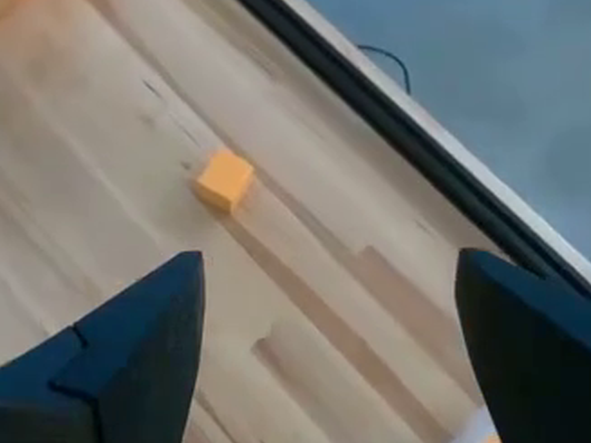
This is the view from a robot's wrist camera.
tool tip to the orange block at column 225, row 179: 304 mm
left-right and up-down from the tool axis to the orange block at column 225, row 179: left 50 mm, down 91 mm
